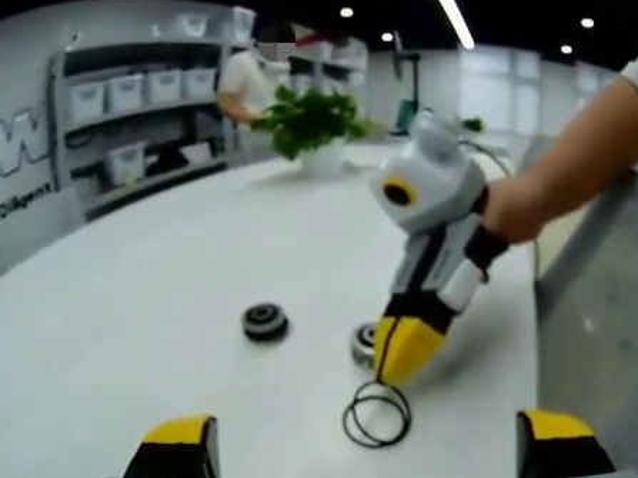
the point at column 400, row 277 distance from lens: 0.239 m
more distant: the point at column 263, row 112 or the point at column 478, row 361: the point at column 263, row 112
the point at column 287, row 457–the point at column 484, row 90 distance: 5.660 m
